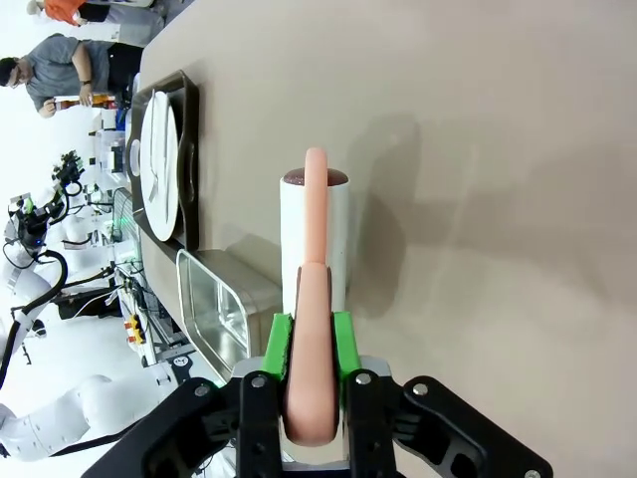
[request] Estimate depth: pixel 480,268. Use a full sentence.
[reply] From the viewpoint of this photo, pixel 480,268 is 18.6 centimeters away.
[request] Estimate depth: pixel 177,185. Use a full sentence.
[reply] From the viewpoint of this photo, pixel 177,185 is 47.0 centimeters away.
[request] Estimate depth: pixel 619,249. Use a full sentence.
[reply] From the viewpoint of this photo, pixel 619,249 is 12.5 centimeters away.
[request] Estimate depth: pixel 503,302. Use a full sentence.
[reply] From the viewpoint of this photo, pixel 503,302 is 17.7 centimeters away.
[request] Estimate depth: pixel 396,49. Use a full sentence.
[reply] From the viewpoint of this photo, pixel 396,49 is 20.4 centimeters away.
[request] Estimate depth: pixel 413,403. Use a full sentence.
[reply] From the viewpoint of this photo, pixel 413,403 is 9.6 centimeters away.
